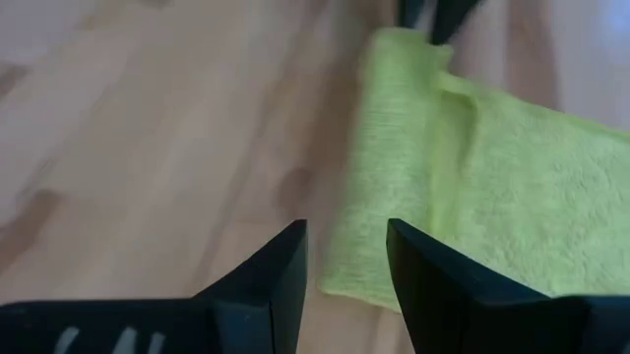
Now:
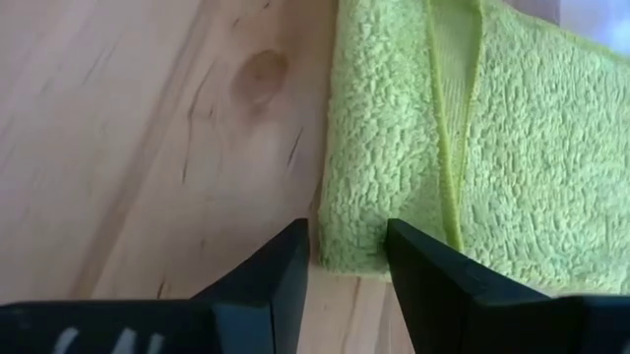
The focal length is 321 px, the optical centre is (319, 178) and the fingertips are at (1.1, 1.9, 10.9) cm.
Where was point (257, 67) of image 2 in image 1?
[291, 182]
